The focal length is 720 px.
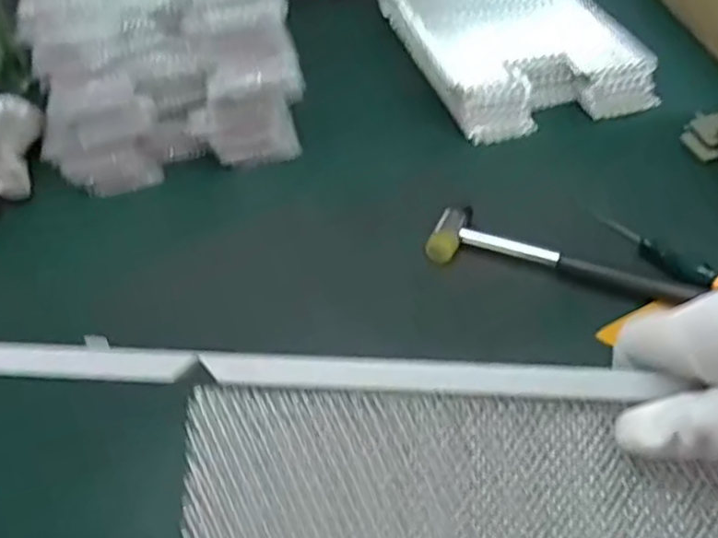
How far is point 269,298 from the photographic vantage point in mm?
595

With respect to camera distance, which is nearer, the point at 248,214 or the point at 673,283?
the point at 673,283

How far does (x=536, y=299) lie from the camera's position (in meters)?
0.58

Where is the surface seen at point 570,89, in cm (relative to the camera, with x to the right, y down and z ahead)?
(22.1, -18.7, 74.6)

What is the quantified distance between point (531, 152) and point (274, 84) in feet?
0.84

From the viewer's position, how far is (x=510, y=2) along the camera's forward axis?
820 millimetres

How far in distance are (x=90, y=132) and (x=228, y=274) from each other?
0.18m

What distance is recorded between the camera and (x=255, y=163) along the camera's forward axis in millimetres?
707

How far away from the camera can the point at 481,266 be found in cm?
59.3

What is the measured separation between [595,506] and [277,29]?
1.484 feet

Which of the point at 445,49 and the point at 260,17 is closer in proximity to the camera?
the point at 260,17

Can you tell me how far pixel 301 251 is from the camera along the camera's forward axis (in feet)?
2.04

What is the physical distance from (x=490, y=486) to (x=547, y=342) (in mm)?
156

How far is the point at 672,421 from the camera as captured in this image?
0.891 feet

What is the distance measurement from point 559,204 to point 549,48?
0.690 feet

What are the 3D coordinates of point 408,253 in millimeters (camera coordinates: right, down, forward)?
(42, -13, 609)

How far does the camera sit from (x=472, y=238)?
59.5 centimetres

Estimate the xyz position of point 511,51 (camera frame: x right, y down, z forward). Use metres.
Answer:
(0.158, -0.226, 0.744)

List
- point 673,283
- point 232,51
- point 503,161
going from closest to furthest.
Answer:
point 673,283
point 232,51
point 503,161

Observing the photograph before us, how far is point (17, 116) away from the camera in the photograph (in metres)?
0.73

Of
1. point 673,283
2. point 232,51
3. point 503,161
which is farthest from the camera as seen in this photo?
point 503,161

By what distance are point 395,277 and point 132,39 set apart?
0.938 ft

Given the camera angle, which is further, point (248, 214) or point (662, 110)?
point (662, 110)
